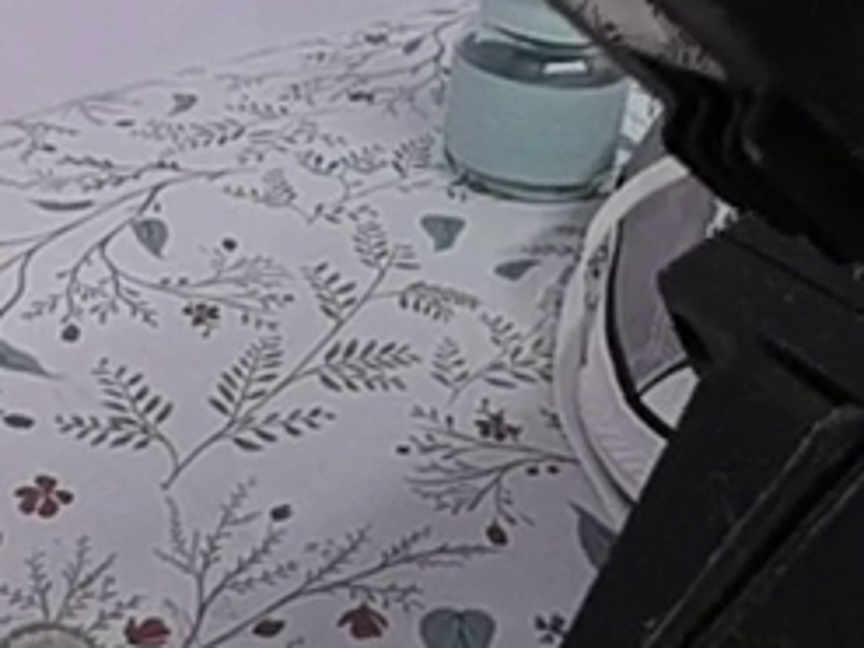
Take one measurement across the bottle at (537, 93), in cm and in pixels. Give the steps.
Real span ≈ 7.7 cm
Opposite edges: (451, 64), (621, 121)
Apparent span = sqrt((621 - 451)^2 + (121 - 64)^2) = 179 px
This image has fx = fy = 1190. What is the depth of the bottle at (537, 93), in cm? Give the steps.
Depth = focal length * real span / apparent span = 1190 * 7.7 / 179 = 51.2 cm
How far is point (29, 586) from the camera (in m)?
0.282
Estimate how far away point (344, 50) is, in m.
0.650
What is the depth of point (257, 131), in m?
0.541
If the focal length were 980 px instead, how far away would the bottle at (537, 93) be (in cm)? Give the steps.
Depth = focal length * real span / apparent span = 980 * 7.7 / 179 = 42.2 cm
